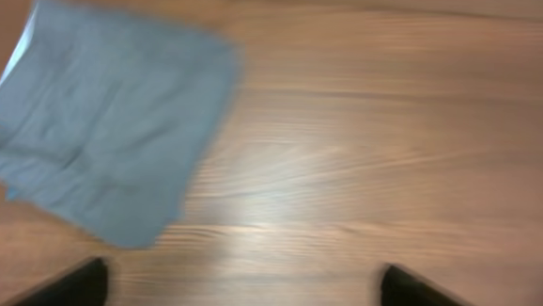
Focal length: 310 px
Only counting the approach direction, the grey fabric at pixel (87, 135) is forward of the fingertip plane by 27cm.
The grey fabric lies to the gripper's left.
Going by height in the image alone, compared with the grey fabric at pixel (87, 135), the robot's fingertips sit lower.
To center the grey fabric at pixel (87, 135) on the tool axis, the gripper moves 19cm to the left and 6cm down.
